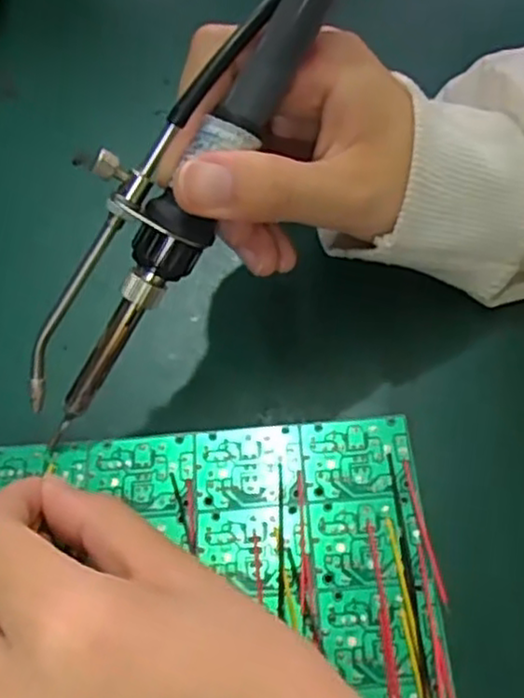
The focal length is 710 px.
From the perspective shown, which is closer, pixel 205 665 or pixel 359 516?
pixel 205 665

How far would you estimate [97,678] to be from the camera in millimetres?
153

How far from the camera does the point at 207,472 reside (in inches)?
9.22

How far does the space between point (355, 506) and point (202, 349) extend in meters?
0.08

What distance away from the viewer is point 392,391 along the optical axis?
25.7cm

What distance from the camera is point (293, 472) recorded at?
9.19 inches

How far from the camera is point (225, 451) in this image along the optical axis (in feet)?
0.78

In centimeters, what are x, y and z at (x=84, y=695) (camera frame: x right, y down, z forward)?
(-3.6, 7.0, 15.1)

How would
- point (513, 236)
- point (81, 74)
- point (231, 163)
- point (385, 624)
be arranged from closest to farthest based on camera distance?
1. point (231, 163)
2. point (385, 624)
3. point (513, 236)
4. point (81, 74)

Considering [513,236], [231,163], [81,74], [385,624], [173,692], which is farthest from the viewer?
[81,74]

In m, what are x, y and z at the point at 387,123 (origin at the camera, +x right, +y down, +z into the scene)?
(0.038, -0.069, 0.213)

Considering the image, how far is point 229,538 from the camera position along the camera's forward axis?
22.6cm

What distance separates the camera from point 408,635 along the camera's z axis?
212 millimetres

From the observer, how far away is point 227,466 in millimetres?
235

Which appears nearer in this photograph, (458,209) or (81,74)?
(458,209)

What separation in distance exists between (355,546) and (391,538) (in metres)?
0.01

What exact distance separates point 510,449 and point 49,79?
0.854 ft

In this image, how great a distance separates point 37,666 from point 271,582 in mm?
83

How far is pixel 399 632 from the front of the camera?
0.698ft

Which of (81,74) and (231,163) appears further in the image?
(81,74)

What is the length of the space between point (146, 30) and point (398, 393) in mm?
221

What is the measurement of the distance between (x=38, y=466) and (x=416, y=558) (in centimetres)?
12.2

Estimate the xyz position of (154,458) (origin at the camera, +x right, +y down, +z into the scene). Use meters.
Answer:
(-0.035, 0.036, 0.236)
